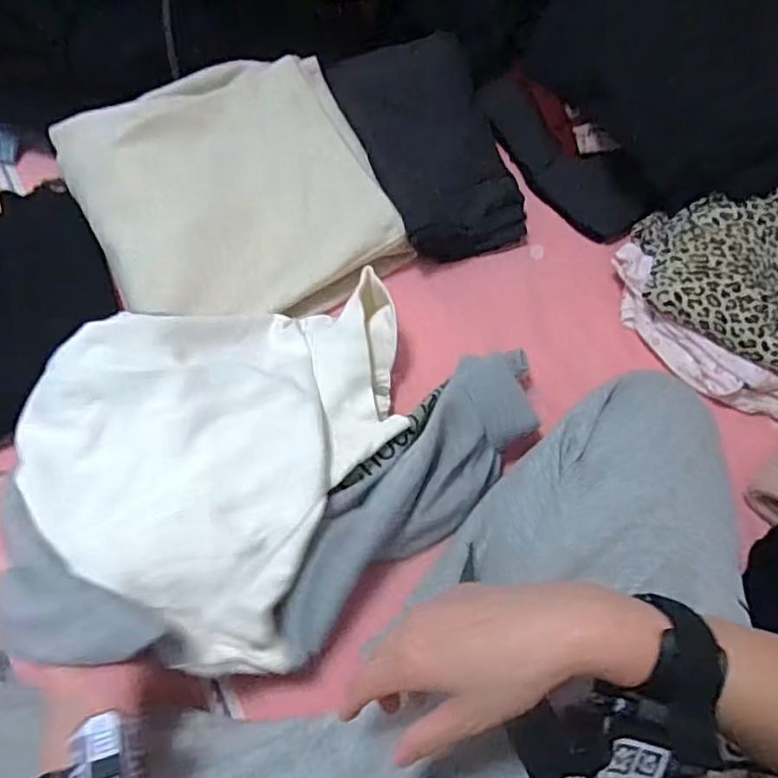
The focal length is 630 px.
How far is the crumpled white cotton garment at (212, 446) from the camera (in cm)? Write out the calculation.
Opposite edges: (212, 317), (212, 674)
Real size ~ 31.2 cm
Size in pixels = 674 - 317 = 357 px
Distance = focal length * real size / size in pixels = 630 * 31.2 / 357 = 55.1 cm
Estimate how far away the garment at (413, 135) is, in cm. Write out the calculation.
Opposite edges: (383, 47), (473, 257)
Real size ~ 25.8 cm
Size in pixels = sqrt((473 - 383)**2 + (257 - 47)**2) = 228 px
Distance = focal length * real size / size in pixels = 630 * 25.8 / 228 = 71.3 cm
